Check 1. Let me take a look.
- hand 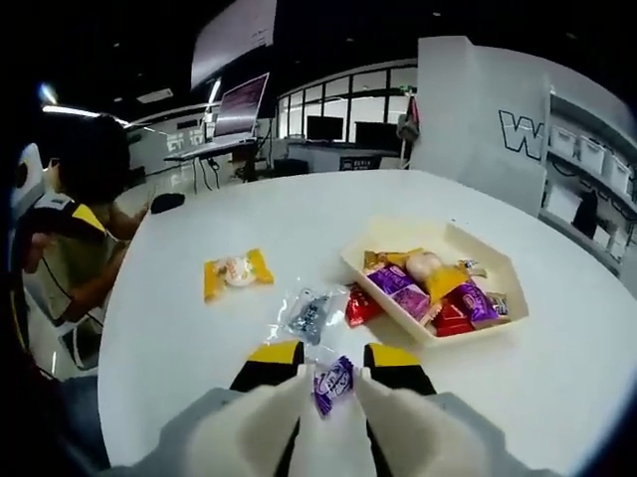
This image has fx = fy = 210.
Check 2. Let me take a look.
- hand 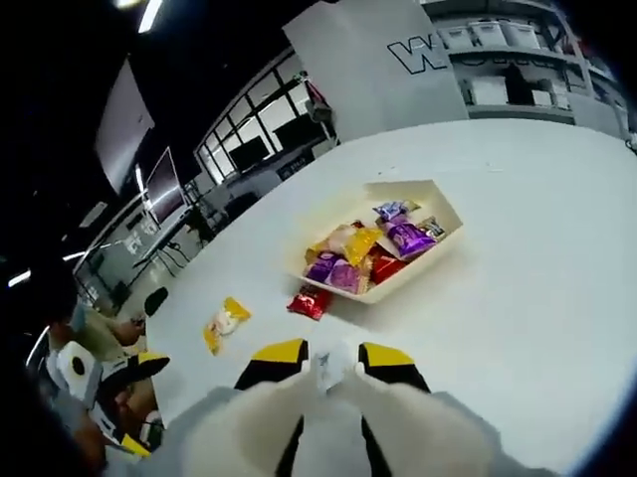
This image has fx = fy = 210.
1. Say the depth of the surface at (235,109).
approximately 3.572 m
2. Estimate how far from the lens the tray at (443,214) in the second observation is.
approximately 0.204 m
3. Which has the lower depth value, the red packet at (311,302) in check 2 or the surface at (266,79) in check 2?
the red packet at (311,302) in check 2
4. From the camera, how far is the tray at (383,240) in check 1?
approximately 0.261 m
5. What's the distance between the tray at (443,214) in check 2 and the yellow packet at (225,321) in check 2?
approximately 0.283 m
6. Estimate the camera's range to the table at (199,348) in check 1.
approximately 0.130 m
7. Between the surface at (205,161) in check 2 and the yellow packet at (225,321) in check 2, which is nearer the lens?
the yellow packet at (225,321) in check 2
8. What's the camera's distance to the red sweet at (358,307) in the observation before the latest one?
approximately 0.171 m
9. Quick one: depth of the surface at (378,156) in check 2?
approximately 0.557 m
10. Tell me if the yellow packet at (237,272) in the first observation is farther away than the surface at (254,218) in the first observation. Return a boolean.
false
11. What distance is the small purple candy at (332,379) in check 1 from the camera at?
approximately 0.115 m
